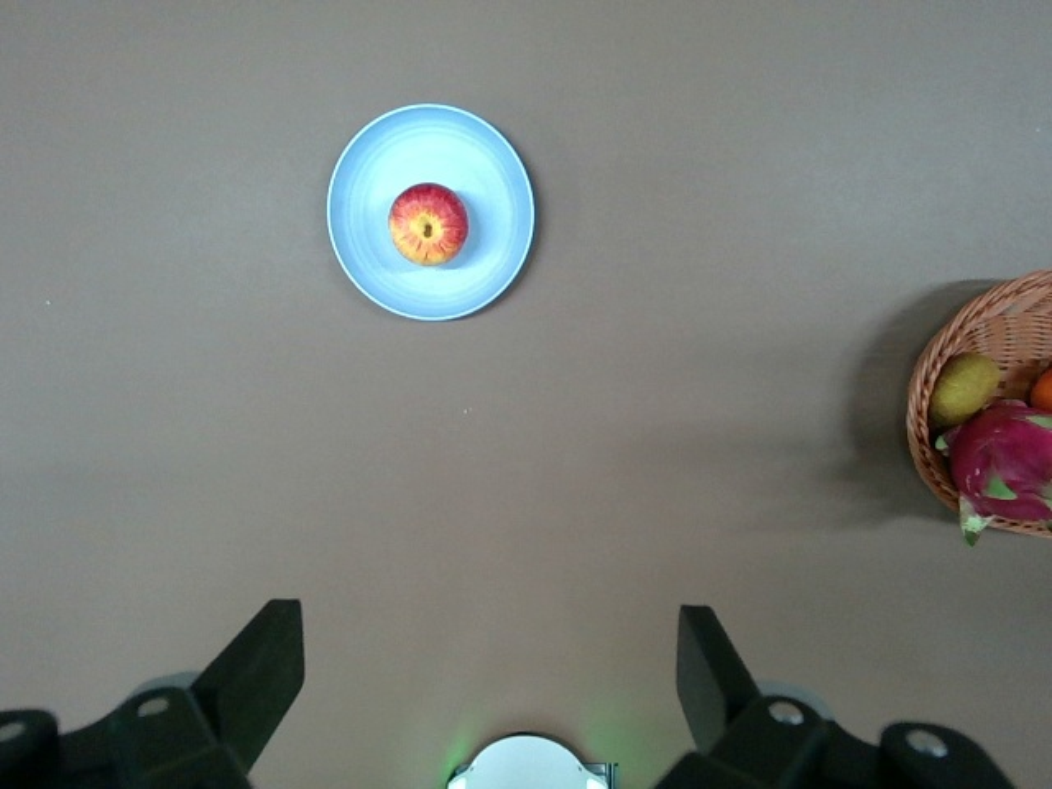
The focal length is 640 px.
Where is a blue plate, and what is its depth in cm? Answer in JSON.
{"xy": [418, 143], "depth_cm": 60.2}
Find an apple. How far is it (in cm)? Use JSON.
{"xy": [429, 214], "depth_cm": 56.3}
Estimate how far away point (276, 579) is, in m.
0.714
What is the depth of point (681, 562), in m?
0.686
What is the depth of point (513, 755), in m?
0.719
